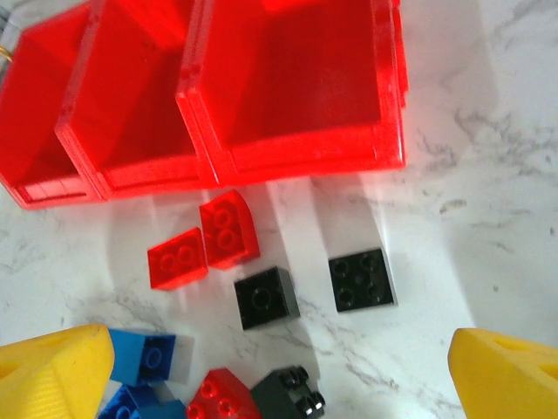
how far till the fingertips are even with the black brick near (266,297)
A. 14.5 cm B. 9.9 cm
B
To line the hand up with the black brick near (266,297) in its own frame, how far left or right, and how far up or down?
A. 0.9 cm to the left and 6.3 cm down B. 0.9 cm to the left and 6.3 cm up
A
